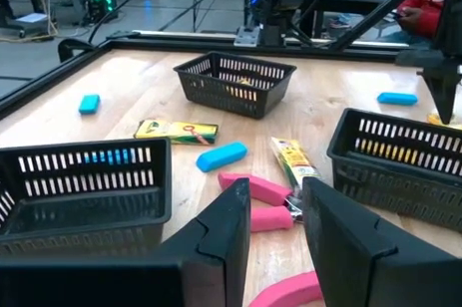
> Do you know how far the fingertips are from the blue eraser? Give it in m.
Looks like 0.256m.
